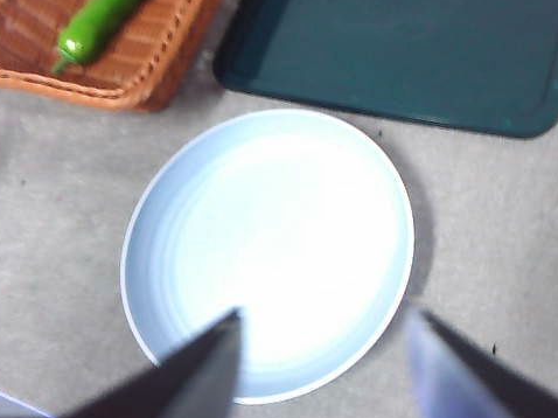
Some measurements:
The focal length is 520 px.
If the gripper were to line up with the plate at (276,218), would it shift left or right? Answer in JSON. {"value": "left"}
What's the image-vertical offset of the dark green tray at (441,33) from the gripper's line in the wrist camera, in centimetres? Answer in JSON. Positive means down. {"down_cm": -5.8}
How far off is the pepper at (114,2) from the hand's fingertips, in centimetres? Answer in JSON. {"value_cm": 43.1}
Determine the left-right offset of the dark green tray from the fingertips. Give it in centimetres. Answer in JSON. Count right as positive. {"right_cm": 8.4}
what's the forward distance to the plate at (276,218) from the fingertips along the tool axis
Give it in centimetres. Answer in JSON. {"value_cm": 24.5}
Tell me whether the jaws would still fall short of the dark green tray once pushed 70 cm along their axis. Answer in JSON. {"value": false}
